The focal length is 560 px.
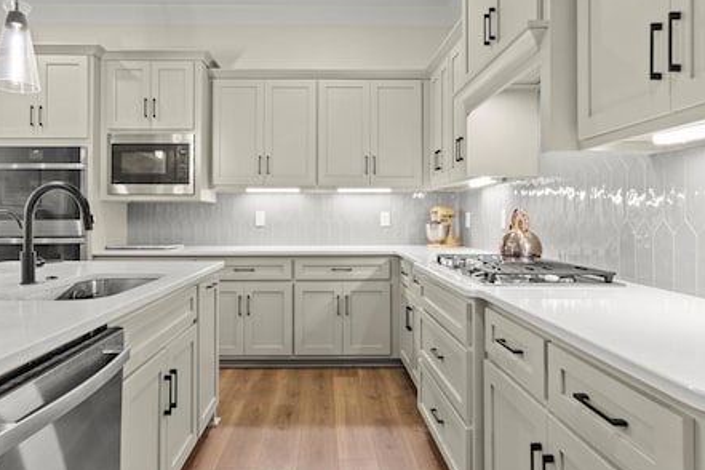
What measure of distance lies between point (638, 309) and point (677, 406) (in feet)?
2.11

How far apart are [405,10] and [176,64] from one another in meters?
1.95

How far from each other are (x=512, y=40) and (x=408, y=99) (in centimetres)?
252

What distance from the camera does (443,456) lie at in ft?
8.50

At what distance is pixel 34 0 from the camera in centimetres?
436

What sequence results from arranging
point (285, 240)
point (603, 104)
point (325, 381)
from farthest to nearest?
1. point (285, 240)
2. point (325, 381)
3. point (603, 104)

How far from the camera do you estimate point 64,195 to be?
3942mm

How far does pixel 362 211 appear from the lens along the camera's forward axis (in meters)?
4.83

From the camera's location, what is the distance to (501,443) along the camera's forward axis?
6.16 ft

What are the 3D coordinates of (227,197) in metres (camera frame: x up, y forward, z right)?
(0.33, 4.75, -1.08)

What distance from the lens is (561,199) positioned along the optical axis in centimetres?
266

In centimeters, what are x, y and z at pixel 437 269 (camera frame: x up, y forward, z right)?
(-15, 262, 39)

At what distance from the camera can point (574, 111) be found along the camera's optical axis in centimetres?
174

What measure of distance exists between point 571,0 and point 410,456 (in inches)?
81.7

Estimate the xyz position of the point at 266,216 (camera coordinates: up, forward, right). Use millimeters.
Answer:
(163, 4766, -748)

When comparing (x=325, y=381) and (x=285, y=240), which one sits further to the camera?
(x=285, y=240)

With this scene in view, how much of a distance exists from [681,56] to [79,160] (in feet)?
12.9

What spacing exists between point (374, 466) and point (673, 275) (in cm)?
151

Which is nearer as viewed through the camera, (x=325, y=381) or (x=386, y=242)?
(x=325, y=381)

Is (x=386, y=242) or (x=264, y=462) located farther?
(x=386, y=242)

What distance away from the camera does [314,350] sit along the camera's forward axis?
421 cm

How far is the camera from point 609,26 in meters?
1.53

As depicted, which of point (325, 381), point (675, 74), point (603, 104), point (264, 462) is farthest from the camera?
point (325, 381)
